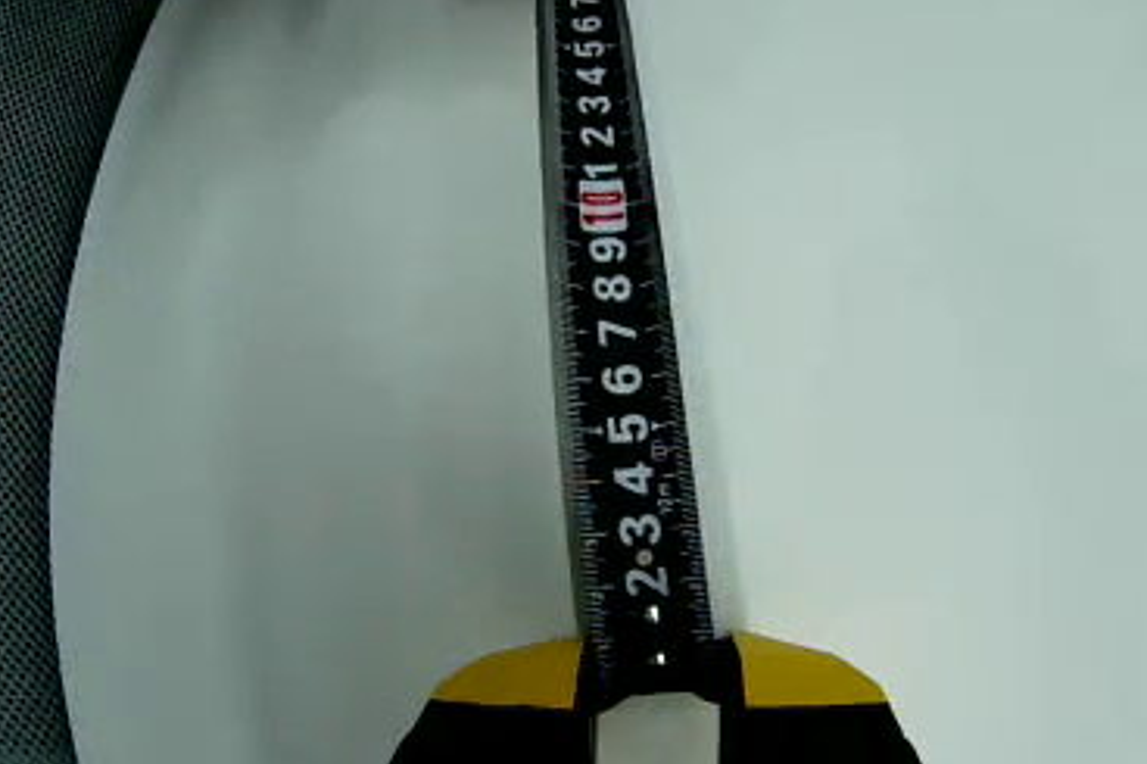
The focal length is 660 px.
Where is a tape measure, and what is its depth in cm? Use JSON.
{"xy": [624, 425], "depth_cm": 12.0}
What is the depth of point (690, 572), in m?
0.110
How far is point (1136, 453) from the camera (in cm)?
13.2
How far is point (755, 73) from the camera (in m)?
0.170
